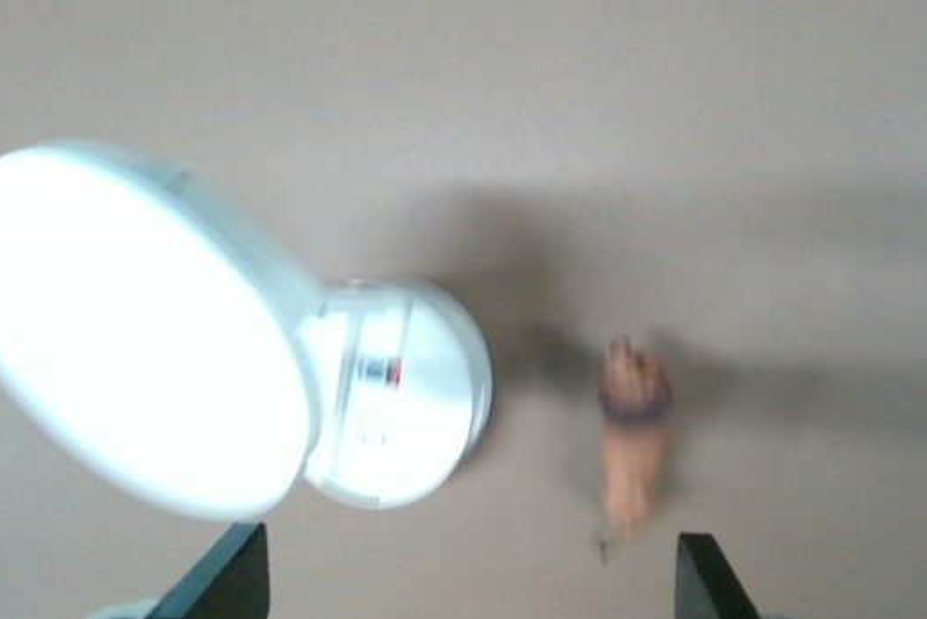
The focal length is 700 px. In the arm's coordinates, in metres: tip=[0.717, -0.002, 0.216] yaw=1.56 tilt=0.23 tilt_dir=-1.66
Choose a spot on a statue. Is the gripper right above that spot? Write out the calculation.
Statue: pixel (632, 436)
Spot straight below the gripper: (591, 395)
Offset right in the image ≈ 0.026 m
Offset up in the image ≈ -0.006 m
Image right, in the arm's axes = (cos(yaw), sin(yaw)) = (cos(1.56), sin(1.56)) = (0.011, 1.000)
Image up, in the arm's axes = (-sin(yaw), cos(yaw)) = (-1.000, 0.011)
Move = offset right × image right + offset up × image up = 0.026 × (0.011, 1.000) + (-0.006) × (-1.000, 0.011) = (0.006, 0.026) m
Target = tip + move = (0.717, -0.002) + (0.006, 0.026) = (0.723, 0.024) m
Length of the move = √(0.006² + 0.026²) = 0.027 m
Lined up (within 0.02 m)? 0.027 ≥ 0.02, so no
